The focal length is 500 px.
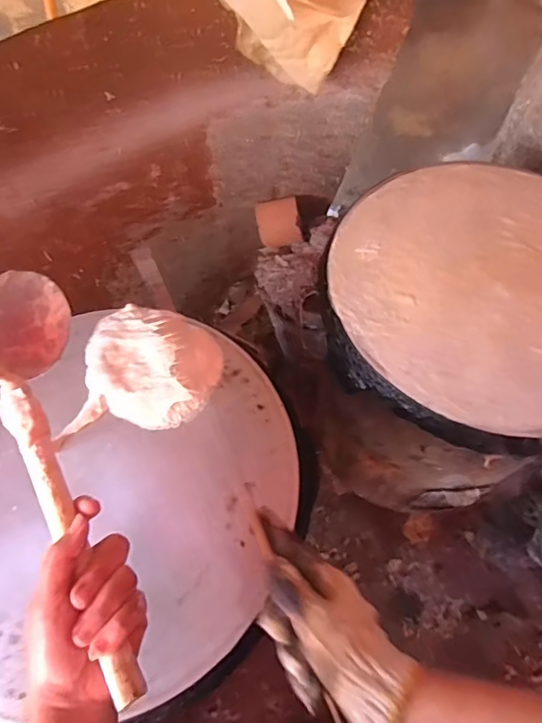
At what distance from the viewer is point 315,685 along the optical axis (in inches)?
14.25

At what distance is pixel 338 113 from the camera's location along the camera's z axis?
0.790 meters

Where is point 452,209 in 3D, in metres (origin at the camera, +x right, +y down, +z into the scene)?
(0.232, -0.195, 0.618)

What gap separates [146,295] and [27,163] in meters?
0.443

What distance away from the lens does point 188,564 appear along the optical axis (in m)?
0.457

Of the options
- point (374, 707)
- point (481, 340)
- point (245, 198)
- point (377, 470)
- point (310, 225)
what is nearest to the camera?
point (374, 707)

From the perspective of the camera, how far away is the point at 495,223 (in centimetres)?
60.3

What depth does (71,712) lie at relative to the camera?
12.87 inches

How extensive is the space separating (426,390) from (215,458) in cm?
22.4

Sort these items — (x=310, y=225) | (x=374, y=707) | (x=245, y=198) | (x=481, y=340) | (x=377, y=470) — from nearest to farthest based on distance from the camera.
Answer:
1. (x=374, y=707)
2. (x=481, y=340)
3. (x=377, y=470)
4. (x=245, y=198)
5. (x=310, y=225)

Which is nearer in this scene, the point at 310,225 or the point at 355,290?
the point at 355,290

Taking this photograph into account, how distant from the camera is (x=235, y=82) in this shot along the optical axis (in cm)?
70.1

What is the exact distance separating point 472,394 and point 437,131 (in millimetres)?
1018

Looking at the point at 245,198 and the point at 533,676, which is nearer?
the point at 245,198

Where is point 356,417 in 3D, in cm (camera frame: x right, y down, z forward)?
(12.0, 7.6, 70.0)

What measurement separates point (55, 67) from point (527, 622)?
137.1cm

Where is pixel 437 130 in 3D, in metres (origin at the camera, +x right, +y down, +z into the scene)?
(0.438, -0.610, 1.258)

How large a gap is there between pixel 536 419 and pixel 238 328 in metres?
0.966

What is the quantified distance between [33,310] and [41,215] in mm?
323

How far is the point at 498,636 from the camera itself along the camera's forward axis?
3.759 ft

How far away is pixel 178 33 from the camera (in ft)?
1.922

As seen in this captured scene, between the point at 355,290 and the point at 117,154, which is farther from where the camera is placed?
the point at 117,154

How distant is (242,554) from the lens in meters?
0.461
